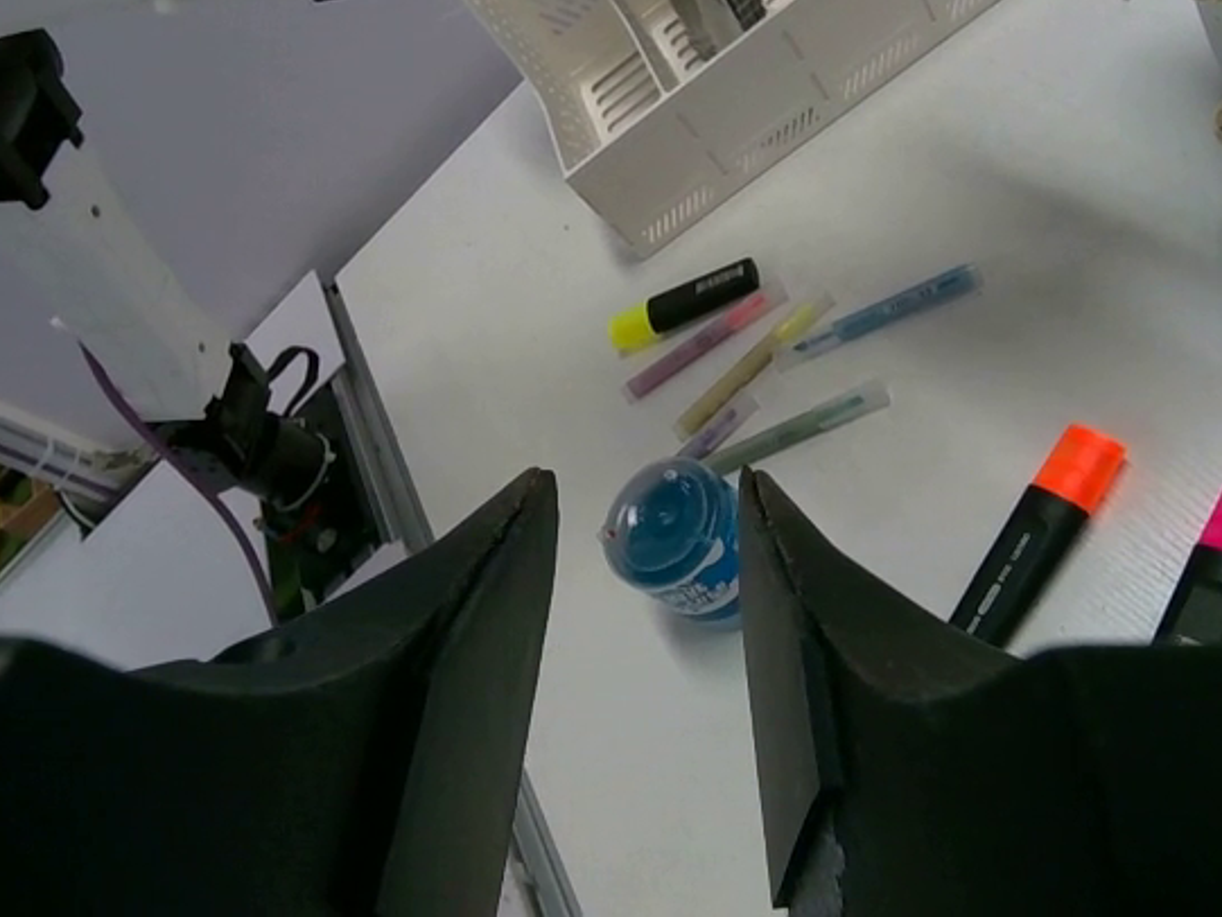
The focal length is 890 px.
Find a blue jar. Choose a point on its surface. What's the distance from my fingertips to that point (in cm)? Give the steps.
Where the fingertips would meet: at (647, 486), depth ≈ 14.9 cm
Blue jar: at (671, 527), depth ≈ 39.7 cm
Ahead = object depth - fingertip depth = 39.7 - 14.9 = 24.8 cm
Right of the fingertips ≈ 0.0 cm
Down from the fingertips ≈ 4.6 cm
Total distance = √(ahead² + right² + down²) = √(24.8² + 0.0² + 4.6²) = 25.2 cm
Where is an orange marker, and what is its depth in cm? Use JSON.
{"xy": [1069, 488], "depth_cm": 36.3}
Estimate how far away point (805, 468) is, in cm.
46.1
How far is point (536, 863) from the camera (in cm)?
43.3
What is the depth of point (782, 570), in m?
0.099
